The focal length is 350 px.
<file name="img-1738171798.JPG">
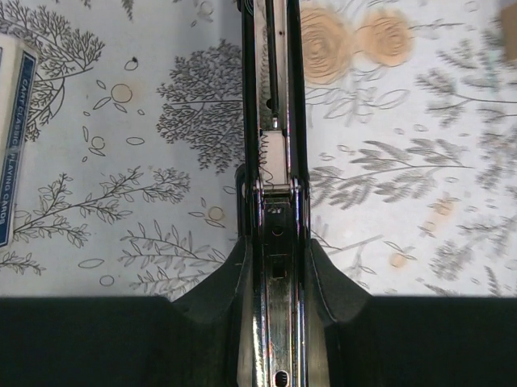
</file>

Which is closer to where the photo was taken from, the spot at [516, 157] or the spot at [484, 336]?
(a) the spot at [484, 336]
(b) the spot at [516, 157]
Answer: a
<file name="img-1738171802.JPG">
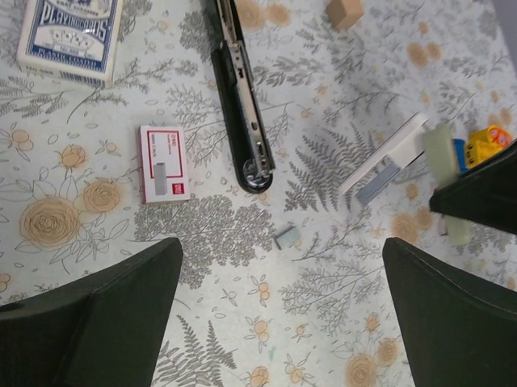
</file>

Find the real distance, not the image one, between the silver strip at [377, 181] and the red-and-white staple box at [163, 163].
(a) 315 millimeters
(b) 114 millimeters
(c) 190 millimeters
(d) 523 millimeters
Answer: c
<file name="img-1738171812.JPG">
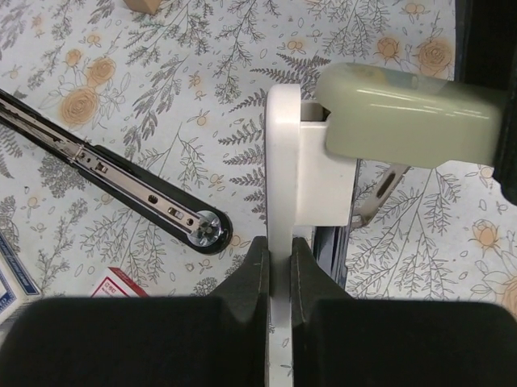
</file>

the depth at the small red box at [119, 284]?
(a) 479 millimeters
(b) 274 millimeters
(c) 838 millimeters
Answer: b
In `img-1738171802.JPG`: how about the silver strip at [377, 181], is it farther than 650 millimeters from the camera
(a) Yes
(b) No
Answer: b
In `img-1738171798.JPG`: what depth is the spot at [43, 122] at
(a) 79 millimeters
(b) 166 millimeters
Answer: b
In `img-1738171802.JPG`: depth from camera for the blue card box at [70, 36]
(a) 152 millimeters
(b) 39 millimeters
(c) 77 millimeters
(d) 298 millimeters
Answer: d
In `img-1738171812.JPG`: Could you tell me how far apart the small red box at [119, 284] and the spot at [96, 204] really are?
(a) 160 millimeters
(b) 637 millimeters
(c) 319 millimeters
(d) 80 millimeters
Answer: d
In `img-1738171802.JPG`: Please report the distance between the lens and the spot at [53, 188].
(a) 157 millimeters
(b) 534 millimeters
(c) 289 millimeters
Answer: c
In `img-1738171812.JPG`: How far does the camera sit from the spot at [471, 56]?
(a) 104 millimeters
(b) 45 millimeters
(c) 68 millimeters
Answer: a
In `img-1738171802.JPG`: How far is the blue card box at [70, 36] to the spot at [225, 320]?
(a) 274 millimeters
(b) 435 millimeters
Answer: a
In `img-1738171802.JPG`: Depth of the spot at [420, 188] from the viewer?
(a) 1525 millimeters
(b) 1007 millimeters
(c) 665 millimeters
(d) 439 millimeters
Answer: d
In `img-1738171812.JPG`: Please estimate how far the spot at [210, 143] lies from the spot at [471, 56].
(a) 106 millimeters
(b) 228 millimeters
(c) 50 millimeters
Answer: b
